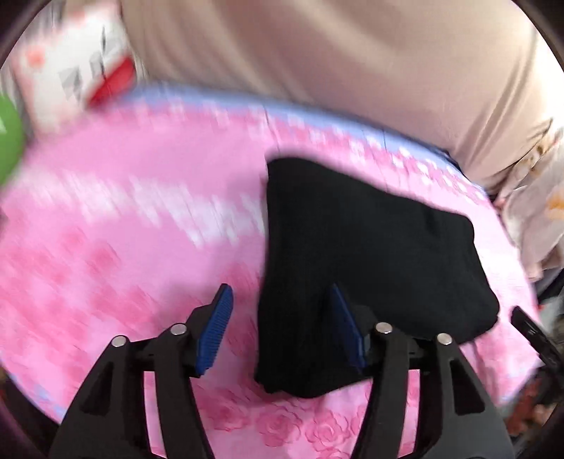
Operator: how far away is point <190, 69> from the camera in this shot
I need it in millimetres. A rough figure will do. Don't use digits.
Robot: four hundred four millimetres
Operator: how far away is point <203, 193> from the camera in this shot
I need it in millimetres. A rough figure will do. Don't use digits.
Robot: two hundred thirty-six millimetres
Operator: how far away is point <313, 139> from the camera in this shot
I need it in millimetres. A rough figure will do. Don't use digits.
Robot: three hundred ninety-six millimetres
Operator: how far away is point <418, 148> from the camera in this shot
I need it in millimetres. A rough figure will do. Don't use digits.
Robot: five hundred twenty-one millimetres
Operator: how far away is point <170, 304> from the camera in this shot
I need it in millimetres. A rough figure will do. Don't use digits.
Robot: one hundred forty-eight millimetres
